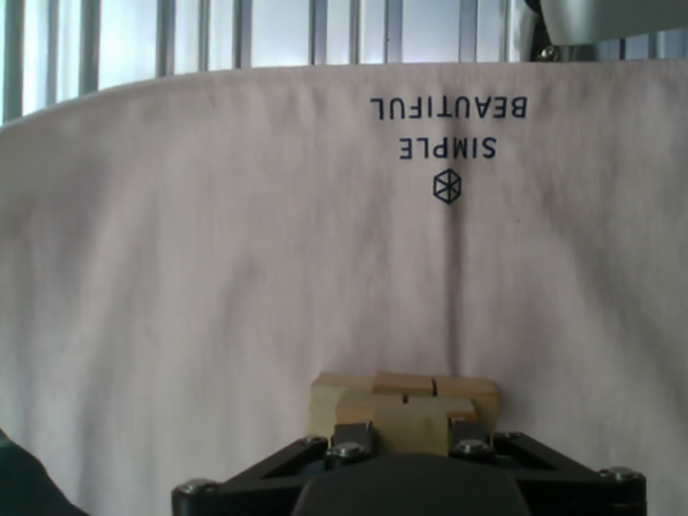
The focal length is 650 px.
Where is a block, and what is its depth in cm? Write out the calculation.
Location: (383, 381)
Edges: (373, 382), (433, 387)
Size in pixels = sqrt((433 - 373)**2 + (387 - 382)**2) = 60 px
Physical size ~ 3.0 cm
Distance from the camera = focal length * physical size / size in pixels = 650 * 3.0 / 60 = 32.5 cm
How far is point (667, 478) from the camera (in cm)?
34.9
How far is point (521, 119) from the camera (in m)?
0.343
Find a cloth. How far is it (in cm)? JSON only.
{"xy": [218, 250], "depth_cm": 34.2}
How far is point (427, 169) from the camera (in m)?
0.341
